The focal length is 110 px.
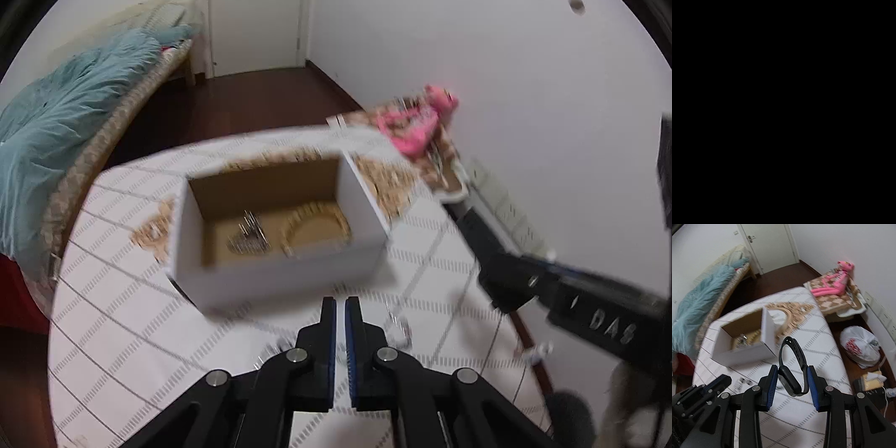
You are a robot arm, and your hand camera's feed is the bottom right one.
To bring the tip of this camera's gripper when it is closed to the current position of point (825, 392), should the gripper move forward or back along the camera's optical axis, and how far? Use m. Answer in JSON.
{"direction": "back", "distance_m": 0.058}

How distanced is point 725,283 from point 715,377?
1.038 m

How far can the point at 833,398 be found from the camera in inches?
2.36

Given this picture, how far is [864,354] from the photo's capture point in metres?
0.429

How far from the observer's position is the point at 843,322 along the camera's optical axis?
718 mm

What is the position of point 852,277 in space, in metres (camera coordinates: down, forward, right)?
(-0.441, 0.574, 0.486)

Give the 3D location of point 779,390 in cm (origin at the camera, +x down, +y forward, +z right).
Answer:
(11.8, 21.0, -1.2)

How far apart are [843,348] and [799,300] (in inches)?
16.97

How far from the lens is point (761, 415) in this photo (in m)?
0.184

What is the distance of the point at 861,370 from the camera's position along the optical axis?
0.510 meters

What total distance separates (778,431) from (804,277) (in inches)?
67.75

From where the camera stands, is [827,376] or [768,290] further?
[768,290]

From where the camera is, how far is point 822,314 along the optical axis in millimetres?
304

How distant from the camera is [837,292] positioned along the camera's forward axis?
650 millimetres

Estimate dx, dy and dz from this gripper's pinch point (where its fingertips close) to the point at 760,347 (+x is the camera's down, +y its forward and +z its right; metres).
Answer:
(-0.019, 0.094, -0.062)

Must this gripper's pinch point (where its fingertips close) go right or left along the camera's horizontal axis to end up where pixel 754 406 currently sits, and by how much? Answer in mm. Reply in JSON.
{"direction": "left", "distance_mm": 32}

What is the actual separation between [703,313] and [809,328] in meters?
0.742

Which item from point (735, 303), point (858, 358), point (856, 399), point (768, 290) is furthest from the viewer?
point (735, 303)

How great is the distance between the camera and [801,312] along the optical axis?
1.066 ft

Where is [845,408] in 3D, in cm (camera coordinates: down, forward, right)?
(5.6, 5.7, 4.7)

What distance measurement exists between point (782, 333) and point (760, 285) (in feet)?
5.688

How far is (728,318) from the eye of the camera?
467 millimetres

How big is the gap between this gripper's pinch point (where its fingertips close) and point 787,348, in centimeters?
14.0

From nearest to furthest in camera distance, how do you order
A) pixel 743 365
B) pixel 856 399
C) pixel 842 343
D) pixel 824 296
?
pixel 856 399 < pixel 743 365 < pixel 842 343 < pixel 824 296

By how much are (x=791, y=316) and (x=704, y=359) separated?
40.7cm

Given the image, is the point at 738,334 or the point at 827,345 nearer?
the point at 827,345

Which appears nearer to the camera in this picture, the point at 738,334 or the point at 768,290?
the point at 738,334
